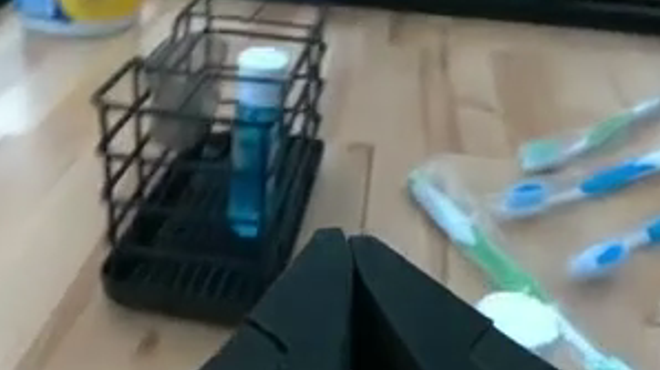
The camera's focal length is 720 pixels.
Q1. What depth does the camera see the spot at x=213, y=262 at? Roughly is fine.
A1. 35 centimetres or so.

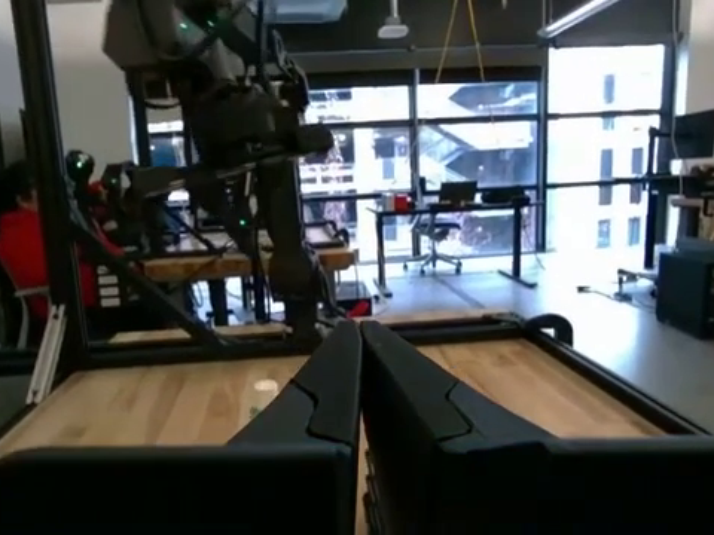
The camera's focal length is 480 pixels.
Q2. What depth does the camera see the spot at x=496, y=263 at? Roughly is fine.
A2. 450 centimetres or so.

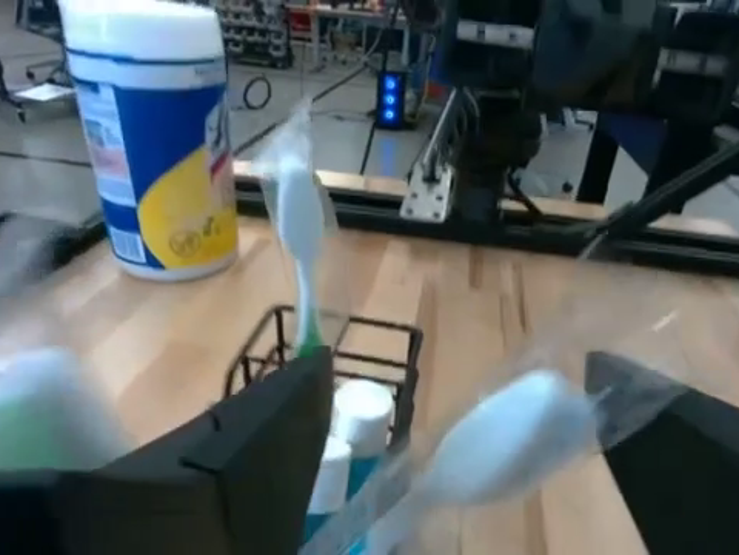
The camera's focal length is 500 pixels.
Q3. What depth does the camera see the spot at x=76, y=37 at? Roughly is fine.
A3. 42 centimetres or so.

